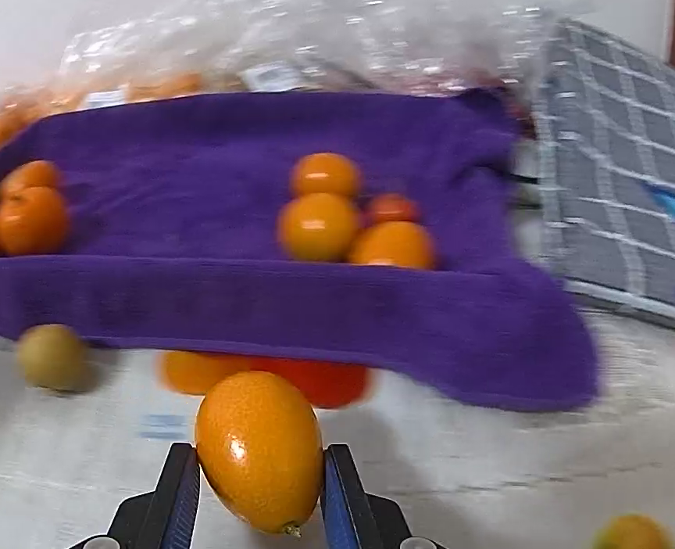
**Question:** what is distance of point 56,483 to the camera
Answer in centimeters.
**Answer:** About 13.1 cm from the camera.

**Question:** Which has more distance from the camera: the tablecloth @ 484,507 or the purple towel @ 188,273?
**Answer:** It's the purple towel.

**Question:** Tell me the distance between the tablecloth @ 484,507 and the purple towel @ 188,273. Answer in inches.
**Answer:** They're about 5.0 in apart.

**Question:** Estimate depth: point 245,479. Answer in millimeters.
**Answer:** The depth is 101 mm.

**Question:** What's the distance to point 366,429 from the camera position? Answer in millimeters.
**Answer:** The camera is 156 mm from point 366,429.

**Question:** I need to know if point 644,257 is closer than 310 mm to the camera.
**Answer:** yes

